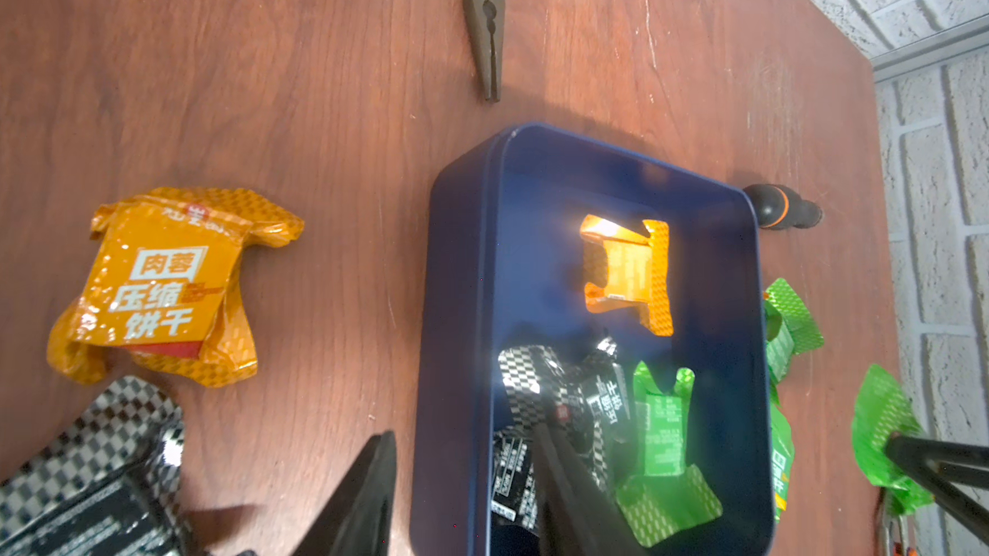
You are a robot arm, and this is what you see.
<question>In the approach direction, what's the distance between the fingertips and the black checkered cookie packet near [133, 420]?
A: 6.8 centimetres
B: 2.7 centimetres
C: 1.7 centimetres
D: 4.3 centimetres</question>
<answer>C</answer>
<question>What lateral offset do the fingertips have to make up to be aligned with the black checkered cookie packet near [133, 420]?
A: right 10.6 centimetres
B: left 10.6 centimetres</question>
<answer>B</answer>
